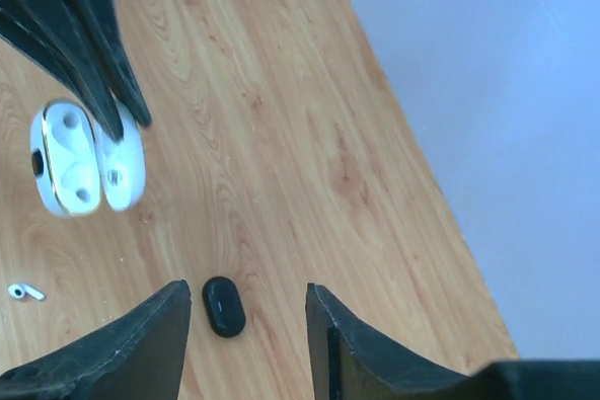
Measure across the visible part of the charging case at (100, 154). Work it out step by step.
Actual size ≈ 5.0 cm
Opposite edges: (31, 162), (142, 150)
Size in the image = √((142 - 31)² + (162 - 150)²) = 112 px
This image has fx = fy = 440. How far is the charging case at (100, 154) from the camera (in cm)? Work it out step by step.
Depth = focal length · actual size / size in the image = 440 · 5.0 / 112 = 19.6 cm
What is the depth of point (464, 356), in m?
0.567
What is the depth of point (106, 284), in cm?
45.0
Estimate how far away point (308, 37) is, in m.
0.665
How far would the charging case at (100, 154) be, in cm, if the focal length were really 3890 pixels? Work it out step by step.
Depth = focal length · actual size / size in the image = 3890 · 5.0 / 112 = 173.7 cm
